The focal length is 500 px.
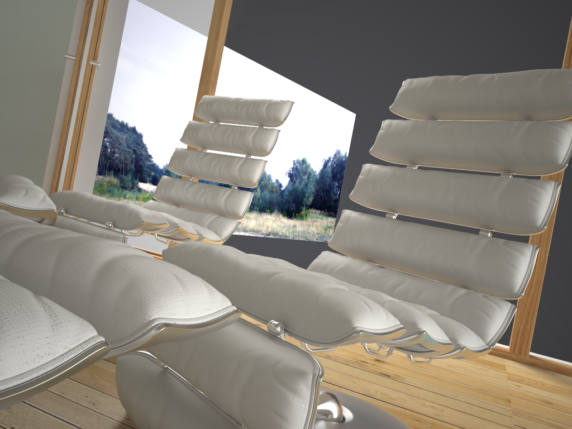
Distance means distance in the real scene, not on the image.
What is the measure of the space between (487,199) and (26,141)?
3.04 m

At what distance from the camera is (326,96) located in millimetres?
2643

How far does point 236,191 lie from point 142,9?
57.9 feet

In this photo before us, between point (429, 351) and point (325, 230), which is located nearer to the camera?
point (429, 351)

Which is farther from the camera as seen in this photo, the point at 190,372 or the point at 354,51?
the point at 354,51

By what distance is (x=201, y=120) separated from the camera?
9.53ft

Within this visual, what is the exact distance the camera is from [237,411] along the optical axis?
0.69 meters

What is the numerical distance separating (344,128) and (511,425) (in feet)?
5.22

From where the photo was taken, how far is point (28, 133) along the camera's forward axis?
3.25m

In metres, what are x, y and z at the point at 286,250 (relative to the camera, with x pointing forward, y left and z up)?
(2.67, 0.00, -0.27)

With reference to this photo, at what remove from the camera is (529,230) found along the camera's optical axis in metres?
1.12

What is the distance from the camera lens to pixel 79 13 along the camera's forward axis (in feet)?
10.5

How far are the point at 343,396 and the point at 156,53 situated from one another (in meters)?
18.9

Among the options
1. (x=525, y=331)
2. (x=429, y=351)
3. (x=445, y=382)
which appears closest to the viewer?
(x=429, y=351)

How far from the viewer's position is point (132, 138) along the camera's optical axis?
59.6 ft

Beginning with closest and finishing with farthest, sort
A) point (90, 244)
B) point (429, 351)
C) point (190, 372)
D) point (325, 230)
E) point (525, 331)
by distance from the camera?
point (90, 244)
point (190, 372)
point (429, 351)
point (525, 331)
point (325, 230)

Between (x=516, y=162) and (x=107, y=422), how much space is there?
109cm

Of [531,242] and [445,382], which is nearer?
[445,382]

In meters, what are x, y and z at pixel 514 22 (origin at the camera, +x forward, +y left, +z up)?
(2.32, -1.07, 0.83)

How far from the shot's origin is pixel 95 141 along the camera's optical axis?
11.5ft

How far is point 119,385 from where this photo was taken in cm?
101

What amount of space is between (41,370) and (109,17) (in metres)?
3.57

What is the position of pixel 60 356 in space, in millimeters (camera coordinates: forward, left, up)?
(326, 149, -103)
